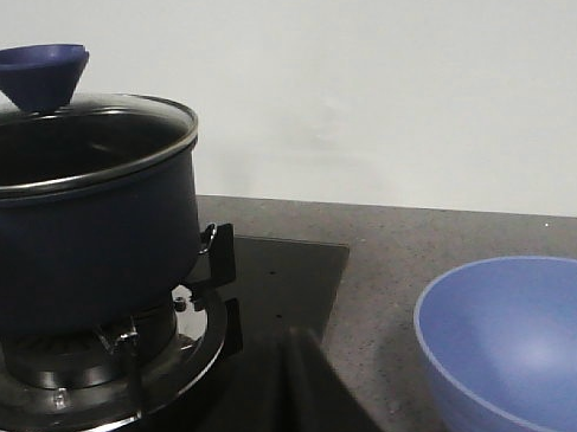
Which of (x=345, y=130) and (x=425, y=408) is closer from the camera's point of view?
(x=425, y=408)

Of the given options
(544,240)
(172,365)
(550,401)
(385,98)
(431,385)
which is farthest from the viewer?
(385,98)

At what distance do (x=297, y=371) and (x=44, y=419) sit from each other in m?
0.28

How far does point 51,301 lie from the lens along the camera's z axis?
0.967 feet

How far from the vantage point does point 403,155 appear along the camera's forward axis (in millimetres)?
589

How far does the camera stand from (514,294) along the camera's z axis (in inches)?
13.47

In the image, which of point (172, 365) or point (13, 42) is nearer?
point (172, 365)

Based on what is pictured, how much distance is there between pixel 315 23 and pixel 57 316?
377 millimetres

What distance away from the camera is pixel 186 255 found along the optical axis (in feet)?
1.15

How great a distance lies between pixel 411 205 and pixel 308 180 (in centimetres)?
11.1

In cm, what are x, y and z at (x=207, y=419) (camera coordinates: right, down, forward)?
(-1.1, 2.9, 8.2)

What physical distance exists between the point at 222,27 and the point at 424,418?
41.0cm

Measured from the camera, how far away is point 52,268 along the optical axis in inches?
11.34

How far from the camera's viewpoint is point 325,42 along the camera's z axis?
55.9 centimetres

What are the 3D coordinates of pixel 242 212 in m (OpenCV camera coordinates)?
(-0.048, -0.004, 0.602)

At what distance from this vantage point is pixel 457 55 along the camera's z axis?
1.782ft

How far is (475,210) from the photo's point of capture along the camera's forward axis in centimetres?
59.7

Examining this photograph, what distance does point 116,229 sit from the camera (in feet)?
0.97

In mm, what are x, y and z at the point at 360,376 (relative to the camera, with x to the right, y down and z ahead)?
(46, 102, 367)

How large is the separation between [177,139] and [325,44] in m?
0.28

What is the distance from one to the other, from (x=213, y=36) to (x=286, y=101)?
0.10 m

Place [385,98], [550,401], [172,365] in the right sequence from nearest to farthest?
[550,401] < [172,365] < [385,98]

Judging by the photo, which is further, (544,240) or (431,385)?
(544,240)
